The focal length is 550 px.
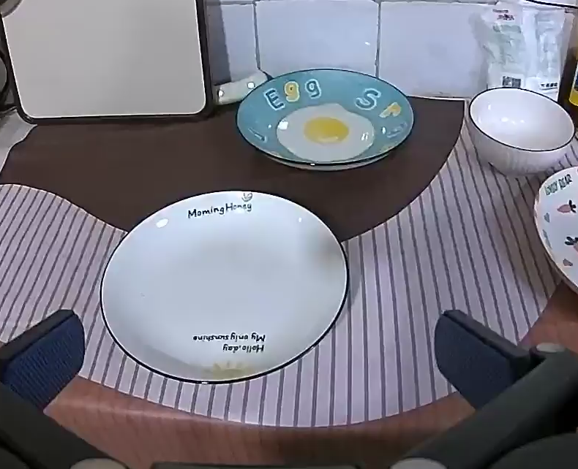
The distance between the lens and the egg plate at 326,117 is twenty-five inches.
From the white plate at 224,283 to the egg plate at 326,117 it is ten inches.
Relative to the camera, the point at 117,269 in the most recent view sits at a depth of eighteen inches.
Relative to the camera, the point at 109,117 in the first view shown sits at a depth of twenty-six inches.
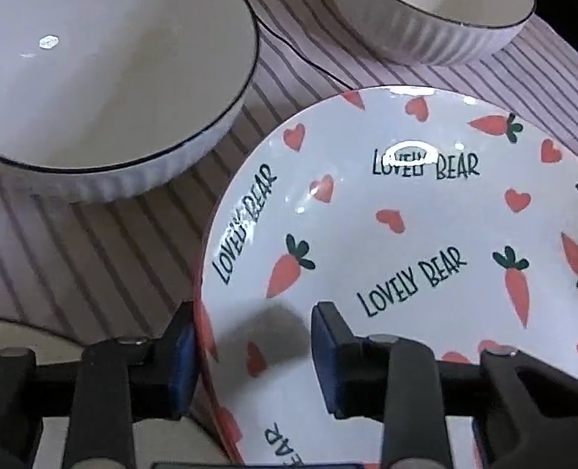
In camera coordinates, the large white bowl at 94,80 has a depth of nine inches.
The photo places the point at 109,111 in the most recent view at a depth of nine inches.
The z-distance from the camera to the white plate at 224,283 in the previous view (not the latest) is nineteen inches.
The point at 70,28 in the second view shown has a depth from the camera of eight inches.
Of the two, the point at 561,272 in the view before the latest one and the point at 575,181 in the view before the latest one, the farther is the point at 575,181 in the view before the latest one.
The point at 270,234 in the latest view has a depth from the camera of seven inches.
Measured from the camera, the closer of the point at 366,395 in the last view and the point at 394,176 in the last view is the point at 366,395 in the last view.
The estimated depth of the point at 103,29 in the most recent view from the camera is nine inches.
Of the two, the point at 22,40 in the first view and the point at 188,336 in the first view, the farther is the point at 22,40 in the first view.
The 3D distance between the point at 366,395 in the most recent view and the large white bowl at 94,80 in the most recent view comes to seven inches.
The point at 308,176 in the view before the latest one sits twenty-three inches from the camera.
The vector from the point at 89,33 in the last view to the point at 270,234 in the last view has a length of five inches.
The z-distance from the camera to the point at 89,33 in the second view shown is nine inches.
